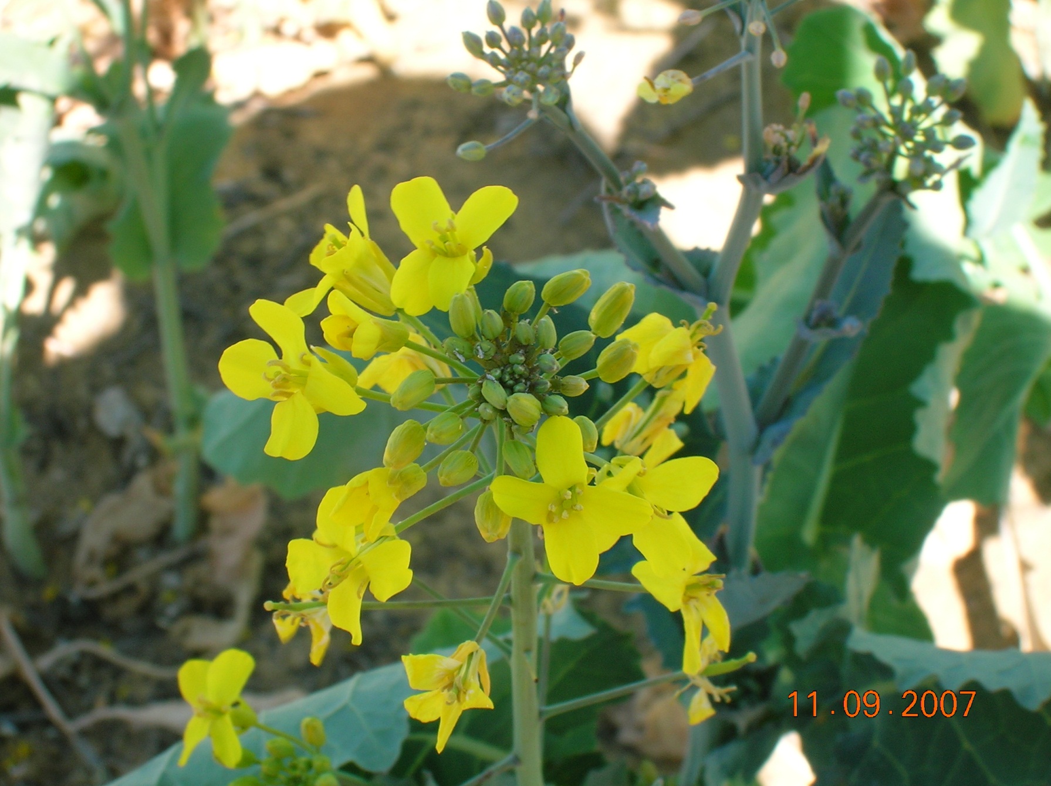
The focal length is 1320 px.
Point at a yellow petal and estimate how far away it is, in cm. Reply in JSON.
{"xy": [679, 483], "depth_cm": 16.9}
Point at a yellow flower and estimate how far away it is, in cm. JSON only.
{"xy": [568, 503], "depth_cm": 16.5}
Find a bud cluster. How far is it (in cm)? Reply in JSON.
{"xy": [906, 128], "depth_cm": 21.1}
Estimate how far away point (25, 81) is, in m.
0.31
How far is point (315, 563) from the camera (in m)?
0.18
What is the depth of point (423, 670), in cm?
17.7
